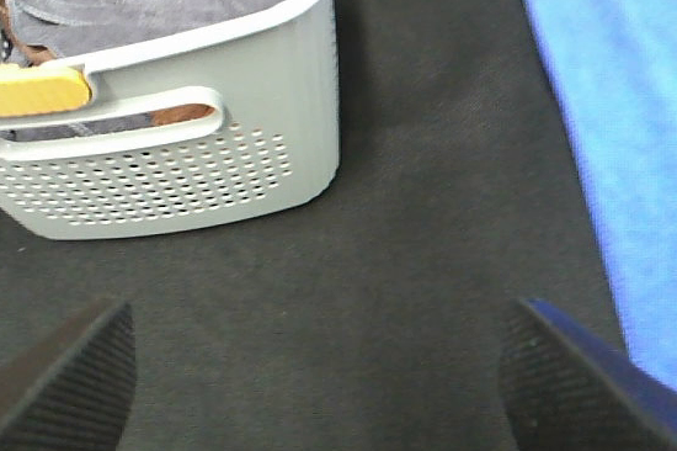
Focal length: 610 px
Which way is the grey perforated laundry basket at (175, 123), left or right of the gripper jaws? Left.
How far does the camera sit from the grey perforated laundry basket at (175, 123)? Roughly 31.3 centimetres.
